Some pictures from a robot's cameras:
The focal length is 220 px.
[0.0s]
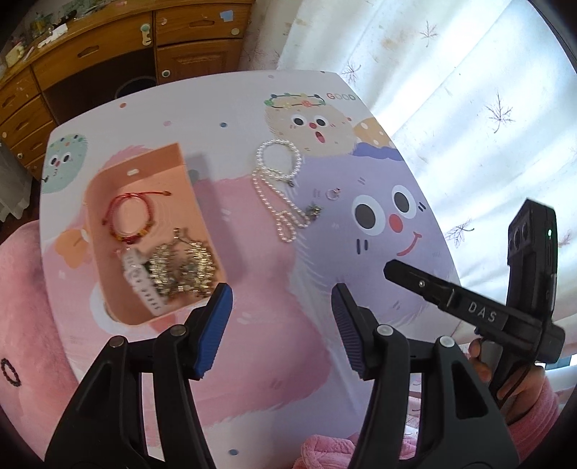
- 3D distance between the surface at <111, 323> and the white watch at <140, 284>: 9.7cm
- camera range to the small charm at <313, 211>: 30.2cm
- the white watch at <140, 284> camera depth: 16.6cm
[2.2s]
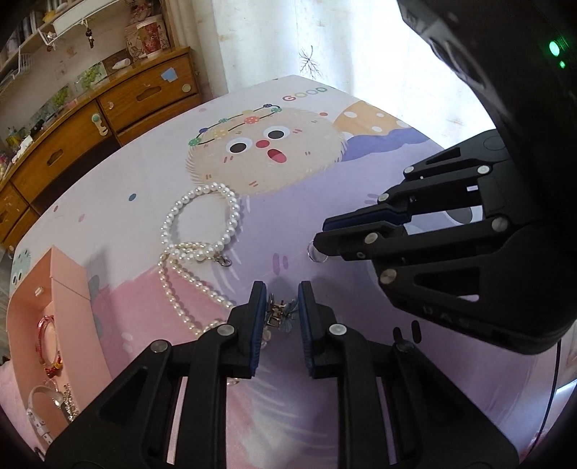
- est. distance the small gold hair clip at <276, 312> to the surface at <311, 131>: 20.0cm
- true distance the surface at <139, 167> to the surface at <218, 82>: 39.5cm
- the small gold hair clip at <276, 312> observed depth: 12.8cm
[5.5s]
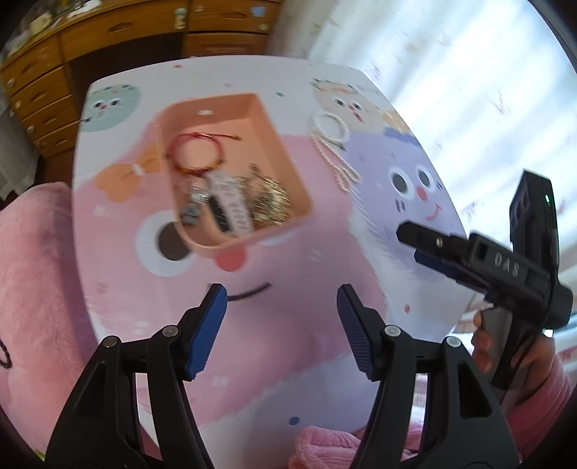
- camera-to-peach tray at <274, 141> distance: 24.6cm
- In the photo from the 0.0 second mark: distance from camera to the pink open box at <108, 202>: 21.8cm
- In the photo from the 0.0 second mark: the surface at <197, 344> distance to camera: 6.9cm
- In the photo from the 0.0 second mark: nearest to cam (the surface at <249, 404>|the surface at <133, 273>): the surface at <133, 273>
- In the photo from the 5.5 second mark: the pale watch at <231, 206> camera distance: 18.3cm
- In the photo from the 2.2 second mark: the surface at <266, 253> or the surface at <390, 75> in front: the surface at <266, 253>
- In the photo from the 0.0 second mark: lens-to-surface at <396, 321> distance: 28.9cm
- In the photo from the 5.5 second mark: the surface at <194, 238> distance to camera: 21.0cm
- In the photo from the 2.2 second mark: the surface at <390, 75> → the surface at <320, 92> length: 12.1cm
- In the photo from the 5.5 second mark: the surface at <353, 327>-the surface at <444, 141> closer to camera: the surface at <353, 327>
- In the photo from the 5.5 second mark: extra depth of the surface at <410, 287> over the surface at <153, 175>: 6.7cm
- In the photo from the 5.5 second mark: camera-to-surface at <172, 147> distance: 23.5cm
